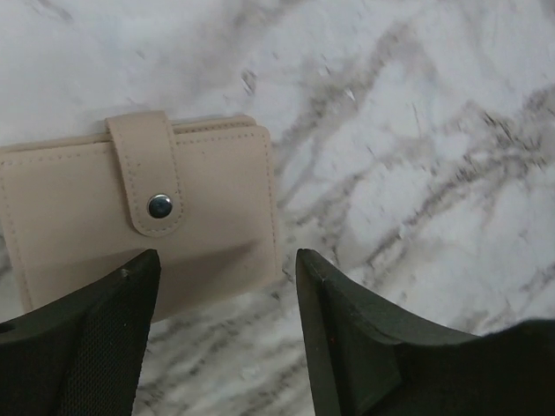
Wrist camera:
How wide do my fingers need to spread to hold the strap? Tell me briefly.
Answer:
About 0.8 inches, judging by the image.
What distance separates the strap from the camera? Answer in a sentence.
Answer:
It's roughly 5.6 inches from the lens.
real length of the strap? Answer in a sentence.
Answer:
I'd put the strap at 1.9 inches.
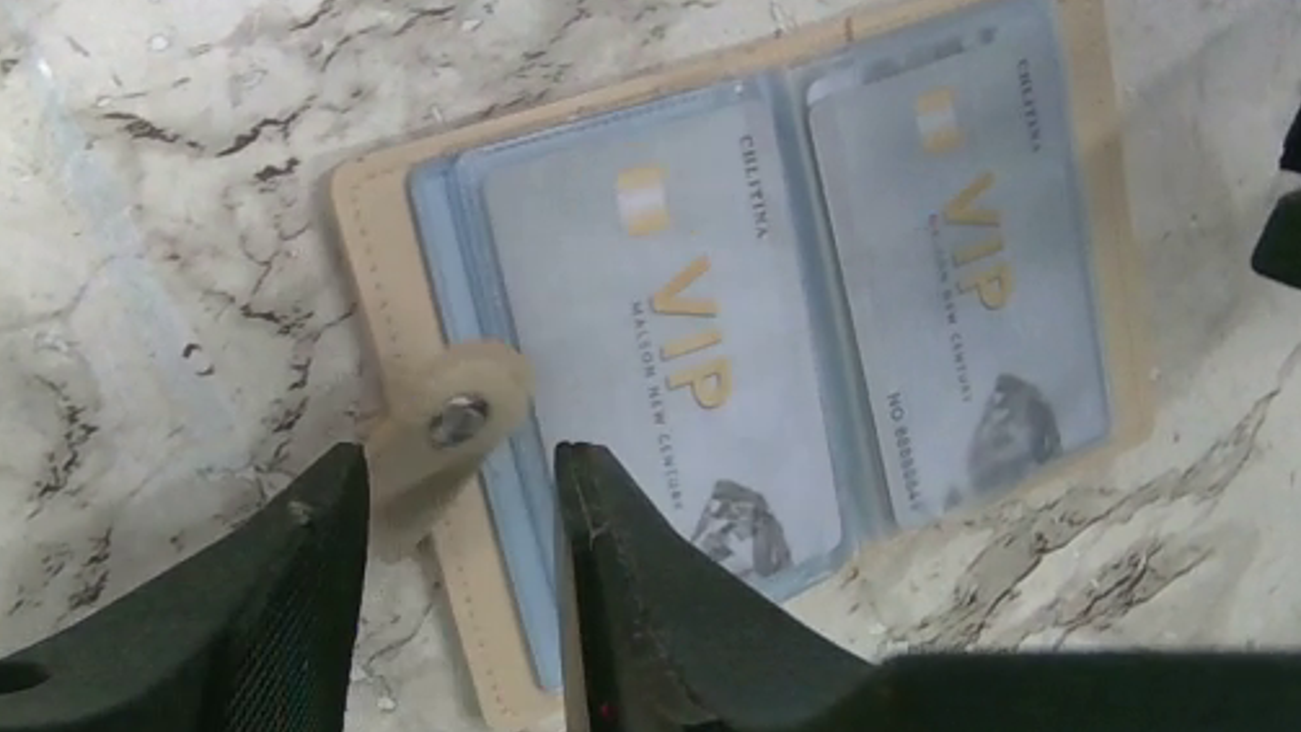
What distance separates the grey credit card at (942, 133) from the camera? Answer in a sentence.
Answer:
It's roughly 8.6 inches from the lens.
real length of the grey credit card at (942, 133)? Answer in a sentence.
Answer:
I'd put the grey credit card at (942, 133) at 3.8 inches.
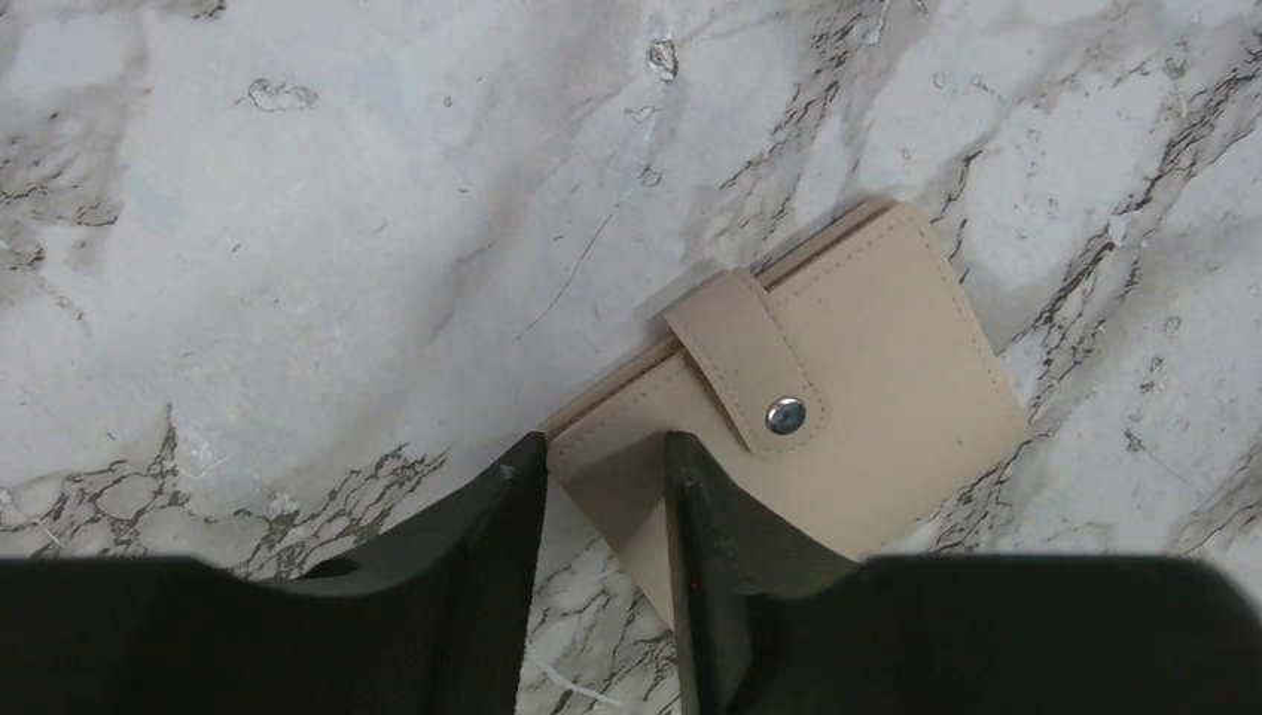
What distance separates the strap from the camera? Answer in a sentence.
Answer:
It's roughly 5.6 inches from the lens.
